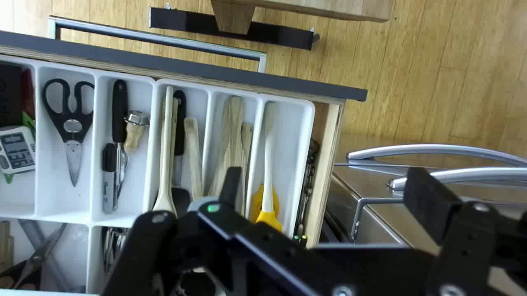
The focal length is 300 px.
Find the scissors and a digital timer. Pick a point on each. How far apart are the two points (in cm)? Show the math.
Scissors: pixel (72, 121), depth: about 53.3 cm
Digital timer: pixel (17, 140), depth: about 52.6 cm
Gap in the image plane: about 9.7 cm
Depth gap = 53.3 - 52.6 = 0.7 cm
Distance = sqrt(gap in the image plane^2 + depth gap^2) = sqrt(9.7^2 + 0.7^2) = 9.7 cm
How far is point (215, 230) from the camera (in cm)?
10.5
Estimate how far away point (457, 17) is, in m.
1.332
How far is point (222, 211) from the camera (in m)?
0.116
